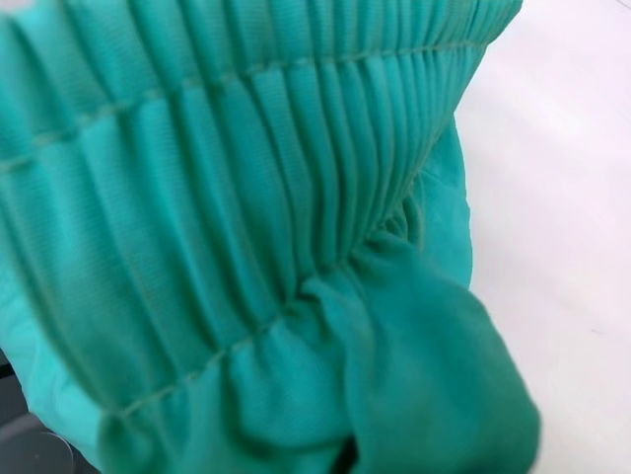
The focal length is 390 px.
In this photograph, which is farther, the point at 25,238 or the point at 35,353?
the point at 35,353

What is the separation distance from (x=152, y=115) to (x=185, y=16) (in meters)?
0.022

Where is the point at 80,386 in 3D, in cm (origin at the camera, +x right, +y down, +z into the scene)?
(-5.4, 3.5, 9.0)

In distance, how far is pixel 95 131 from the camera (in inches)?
3.24

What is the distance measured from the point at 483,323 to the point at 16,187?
11.5 centimetres

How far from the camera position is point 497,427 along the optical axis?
3.69 inches

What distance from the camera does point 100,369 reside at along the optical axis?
8.9cm

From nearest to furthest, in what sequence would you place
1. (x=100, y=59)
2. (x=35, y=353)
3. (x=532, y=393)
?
(x=100, y=59) → (x=35, y=353) → (x=532, y=393)

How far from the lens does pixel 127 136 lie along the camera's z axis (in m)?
0.084

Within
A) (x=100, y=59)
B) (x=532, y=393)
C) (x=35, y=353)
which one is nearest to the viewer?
(x=100, y=59)

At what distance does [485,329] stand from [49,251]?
107 millimetres

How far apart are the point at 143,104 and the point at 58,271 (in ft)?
0.133

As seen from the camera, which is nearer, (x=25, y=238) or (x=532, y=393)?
(x=25, y=238)

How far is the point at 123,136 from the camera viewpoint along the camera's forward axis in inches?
3.31

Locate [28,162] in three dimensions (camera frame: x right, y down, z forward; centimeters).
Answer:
(-5.9, -1.6, 8.0)

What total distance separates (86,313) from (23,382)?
0.254 ft

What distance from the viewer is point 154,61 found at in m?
0.083

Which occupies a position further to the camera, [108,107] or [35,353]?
[35,353]

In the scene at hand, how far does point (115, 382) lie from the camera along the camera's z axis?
0.090 m

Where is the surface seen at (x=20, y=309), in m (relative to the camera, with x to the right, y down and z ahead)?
(-0.087, 0.022, 0.114)

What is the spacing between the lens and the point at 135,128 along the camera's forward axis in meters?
0.084

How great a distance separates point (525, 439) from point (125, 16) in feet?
0.433

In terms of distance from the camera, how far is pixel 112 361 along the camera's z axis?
89mm
